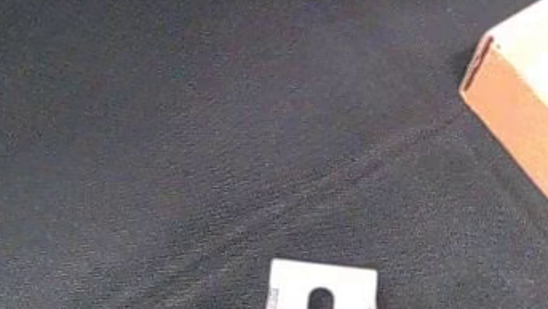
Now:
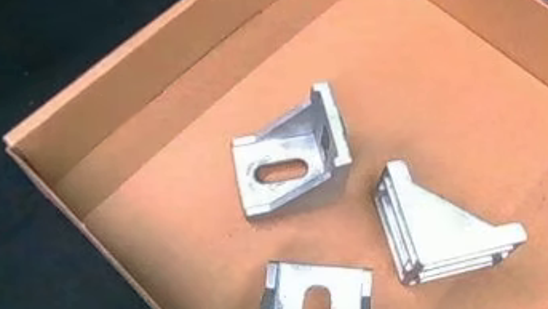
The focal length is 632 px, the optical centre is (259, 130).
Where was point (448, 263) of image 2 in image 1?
out of view
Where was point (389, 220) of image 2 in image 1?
out of view
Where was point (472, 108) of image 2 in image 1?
out of view
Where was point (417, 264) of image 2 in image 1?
out of view
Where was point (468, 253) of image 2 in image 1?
out of view
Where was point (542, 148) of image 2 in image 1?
out of view
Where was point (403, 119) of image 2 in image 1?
out of view
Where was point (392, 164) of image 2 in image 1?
out of view
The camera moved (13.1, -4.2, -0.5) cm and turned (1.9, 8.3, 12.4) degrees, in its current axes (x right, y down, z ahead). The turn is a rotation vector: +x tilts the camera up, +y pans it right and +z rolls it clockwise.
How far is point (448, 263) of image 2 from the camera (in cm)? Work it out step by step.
In image 1: out of view, so can't triangulate
Depth ≈ 22.0 cm
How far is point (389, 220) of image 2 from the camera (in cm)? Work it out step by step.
In image 1: out of view, so can't triangulate
Depth ≈ 24.8 cm
